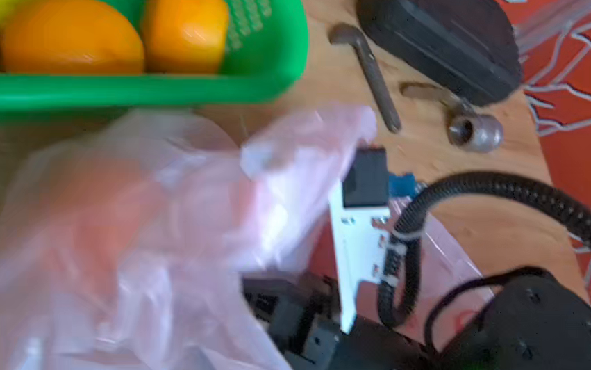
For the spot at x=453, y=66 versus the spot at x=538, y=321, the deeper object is the spot at x=453, y=66.
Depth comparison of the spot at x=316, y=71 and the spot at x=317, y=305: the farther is the spot at x=316, y=71.
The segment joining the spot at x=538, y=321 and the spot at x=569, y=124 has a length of 72.1 cm.
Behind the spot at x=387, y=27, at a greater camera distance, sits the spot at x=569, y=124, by 27.0 cm.
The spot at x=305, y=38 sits 32.6 cm from the camera.
